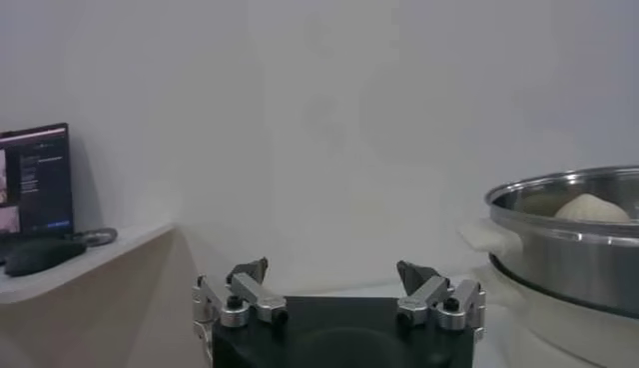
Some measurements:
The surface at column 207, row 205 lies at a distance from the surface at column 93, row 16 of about 48 centimetres.
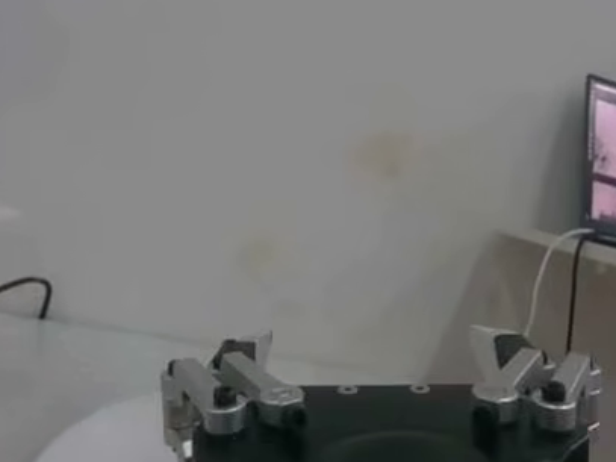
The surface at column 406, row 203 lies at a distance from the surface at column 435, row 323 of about 19 centimetres.
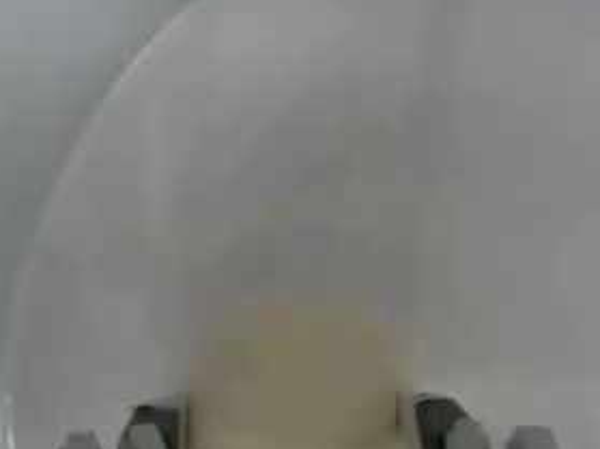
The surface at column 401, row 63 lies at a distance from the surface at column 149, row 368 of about 13 centimetres.
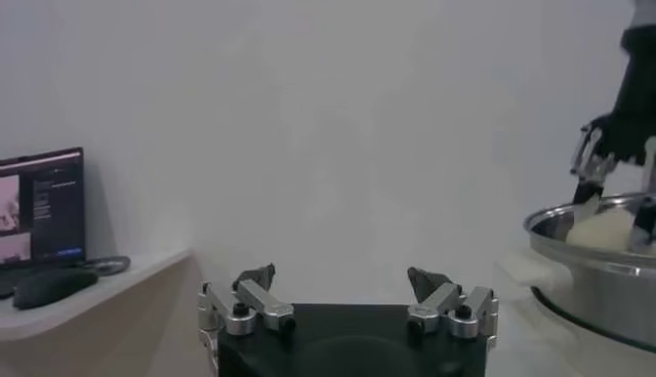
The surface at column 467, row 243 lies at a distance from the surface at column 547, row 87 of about 33 centimetres.
